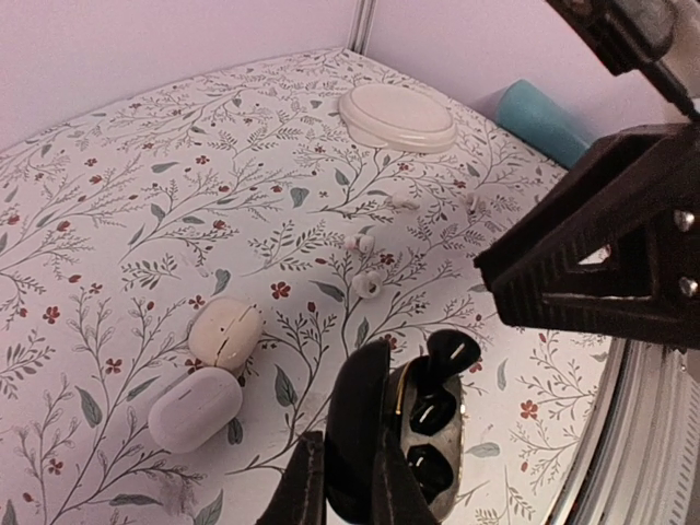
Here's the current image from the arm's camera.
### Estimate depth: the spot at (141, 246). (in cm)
Maybe 29.9 cm.

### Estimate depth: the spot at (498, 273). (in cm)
Maybe 12.8 cm.

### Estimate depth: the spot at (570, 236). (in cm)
Maybe 9.4 cm.

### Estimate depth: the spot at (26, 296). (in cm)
Maybe 23.8 cm.

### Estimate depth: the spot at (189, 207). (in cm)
Maybe 34.2 cm.

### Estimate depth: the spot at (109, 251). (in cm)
Maybe 28.9 cm.

